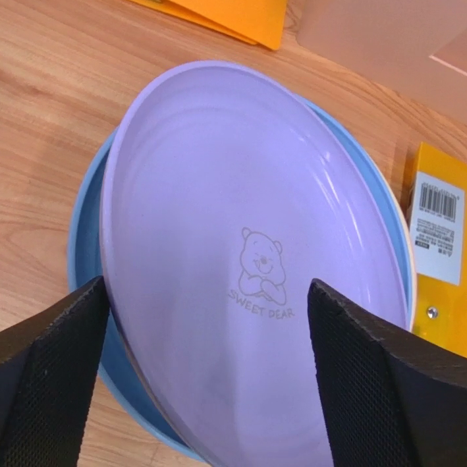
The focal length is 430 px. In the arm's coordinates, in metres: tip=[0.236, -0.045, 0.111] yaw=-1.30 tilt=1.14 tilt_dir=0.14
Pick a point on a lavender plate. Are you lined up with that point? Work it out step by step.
Lavender plate: at (248, 259)
Where the gripper would land if lowered vertically: (195, 293)
Offset right in the image ≈ 0.026 m
Offset up in the image ≈ 0.017 m
Image right, in the arm's axes = (cos(yaw), sin(yaw)) = (cos(-1.30), sin(-1.30)) = (0.267, -0.964)
Image up, in the arm's axes = (-sin(yaw), cos(yaw)) = (0.964, 0.267)
Move = offset right · image right + offset up · image up = 0.026 · (0.267, -0.964) + 0.017 · (0.964, 0.267) = (0.023, -0.021) m
Goal = tip + move = (0.236, -0.045) + (0.023, -0.021) = (0.259, -0.066) m
Length of the move = √(0.023² + (-0.021)²) = 0.031 m
Lined up (within 0.02 m)? 0.031 ≥ 0.02, so no
